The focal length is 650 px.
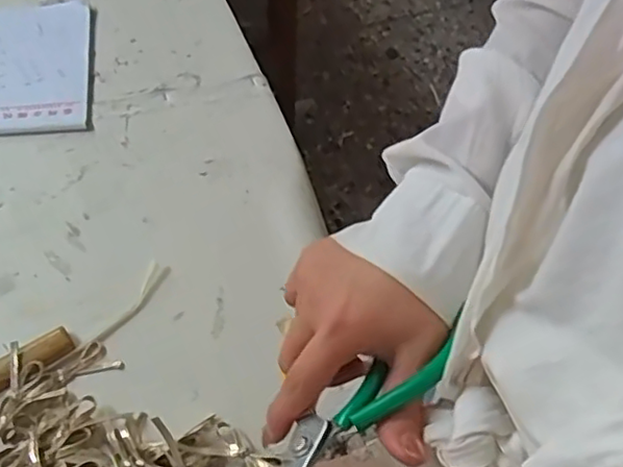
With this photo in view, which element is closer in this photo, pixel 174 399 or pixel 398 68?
pixel 174 399

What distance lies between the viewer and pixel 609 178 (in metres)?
0.23

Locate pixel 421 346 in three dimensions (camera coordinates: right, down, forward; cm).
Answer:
(5.5, 5.7, 33.7)

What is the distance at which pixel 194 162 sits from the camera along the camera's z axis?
0.72 m

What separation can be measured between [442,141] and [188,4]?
2.035ft

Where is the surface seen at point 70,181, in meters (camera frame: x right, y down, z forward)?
(-0.264, -0.057, 0.696)

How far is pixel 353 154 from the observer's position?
1713 mm

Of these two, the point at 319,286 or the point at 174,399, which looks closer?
the point at 319,286

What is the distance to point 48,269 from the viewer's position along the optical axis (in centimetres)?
63.6

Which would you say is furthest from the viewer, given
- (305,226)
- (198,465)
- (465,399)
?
(305,226)

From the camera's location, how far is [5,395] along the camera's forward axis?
0.54 meters

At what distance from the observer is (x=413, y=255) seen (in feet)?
1.12

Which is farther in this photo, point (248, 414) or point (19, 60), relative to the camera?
point (19, 60)

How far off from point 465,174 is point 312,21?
170.0 centimetres

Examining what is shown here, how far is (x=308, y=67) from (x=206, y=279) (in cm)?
131.6

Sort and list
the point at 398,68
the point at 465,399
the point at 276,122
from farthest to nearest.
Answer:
the point at 398,68, the point at 276,122, the point at 465,399

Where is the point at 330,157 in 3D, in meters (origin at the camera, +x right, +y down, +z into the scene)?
(0.046, -0.193, 1.699)

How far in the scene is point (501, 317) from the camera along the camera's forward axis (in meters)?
0.29

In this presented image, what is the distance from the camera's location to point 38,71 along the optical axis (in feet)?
2.56

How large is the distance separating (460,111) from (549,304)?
14.0 cm

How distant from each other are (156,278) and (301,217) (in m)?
0.17

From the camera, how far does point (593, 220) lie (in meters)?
0.24

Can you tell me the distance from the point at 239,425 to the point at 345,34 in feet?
5.19
